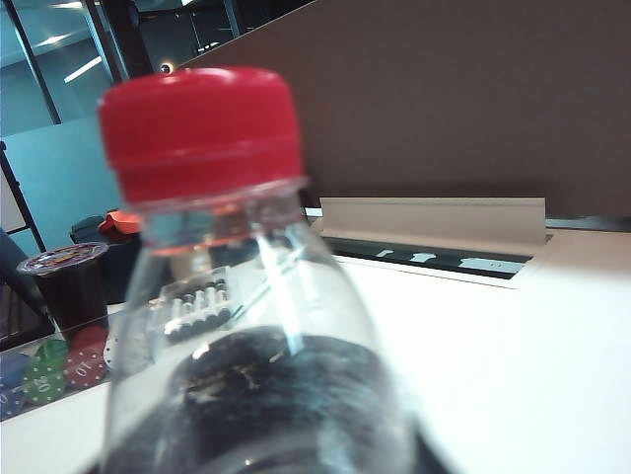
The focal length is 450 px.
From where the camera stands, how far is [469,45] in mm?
506

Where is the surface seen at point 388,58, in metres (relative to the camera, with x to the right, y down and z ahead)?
(0.088, -0.228, 0.582)

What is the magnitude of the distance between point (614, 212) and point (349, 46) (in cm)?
38.5

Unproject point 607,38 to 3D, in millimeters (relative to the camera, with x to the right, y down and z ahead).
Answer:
(266, -183, 415)

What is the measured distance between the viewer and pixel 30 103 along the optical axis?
3.530 meters

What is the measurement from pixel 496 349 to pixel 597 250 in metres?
0.195

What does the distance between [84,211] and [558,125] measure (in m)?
3.820

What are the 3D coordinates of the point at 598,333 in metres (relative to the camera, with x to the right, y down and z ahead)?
(0.210, 0.074, 0.341)

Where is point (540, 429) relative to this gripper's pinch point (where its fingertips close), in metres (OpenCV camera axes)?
(0.142, 0.080, 0.177)

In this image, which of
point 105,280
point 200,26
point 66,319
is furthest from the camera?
point 200,26

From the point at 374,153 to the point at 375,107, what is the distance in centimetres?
7.0

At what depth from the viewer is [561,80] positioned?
1.503ft

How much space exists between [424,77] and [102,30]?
4.116 m

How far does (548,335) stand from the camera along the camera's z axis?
1.166ft

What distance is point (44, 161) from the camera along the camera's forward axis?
3.463 m

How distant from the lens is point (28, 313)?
0.658m

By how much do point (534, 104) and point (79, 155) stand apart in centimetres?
385.0

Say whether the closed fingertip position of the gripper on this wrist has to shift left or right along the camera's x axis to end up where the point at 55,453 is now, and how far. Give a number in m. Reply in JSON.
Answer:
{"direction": "left", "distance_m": 0.213}

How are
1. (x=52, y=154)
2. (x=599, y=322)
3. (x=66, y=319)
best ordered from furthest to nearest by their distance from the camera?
(x=52, y=154), (x=66, y=319), (x=599, y=322)

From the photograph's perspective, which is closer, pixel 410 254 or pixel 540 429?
pixel 540 429

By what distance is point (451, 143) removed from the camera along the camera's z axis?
0.574 m

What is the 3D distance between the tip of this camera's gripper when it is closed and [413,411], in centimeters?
24.7

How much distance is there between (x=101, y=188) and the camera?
372.3 centimetres

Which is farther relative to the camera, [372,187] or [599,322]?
[372,187]

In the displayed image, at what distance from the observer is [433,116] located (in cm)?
57.5

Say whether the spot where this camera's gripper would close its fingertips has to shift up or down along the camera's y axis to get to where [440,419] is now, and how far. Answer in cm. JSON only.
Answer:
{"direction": "down", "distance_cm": 8.6}
